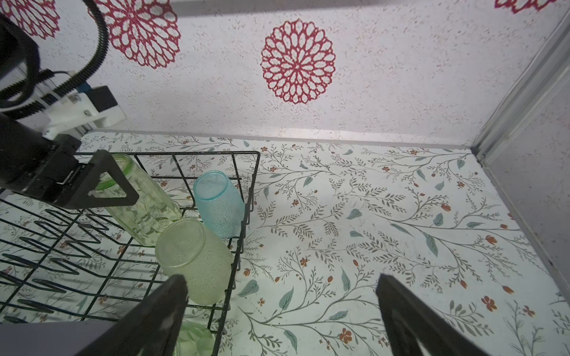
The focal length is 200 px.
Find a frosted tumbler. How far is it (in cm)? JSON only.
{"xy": [220, 205], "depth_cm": 29.7}
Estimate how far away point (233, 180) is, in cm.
46.6
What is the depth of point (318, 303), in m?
0.296
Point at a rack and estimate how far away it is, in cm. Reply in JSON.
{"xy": [76, 272], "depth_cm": 35.5}
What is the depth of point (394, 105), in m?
0.479
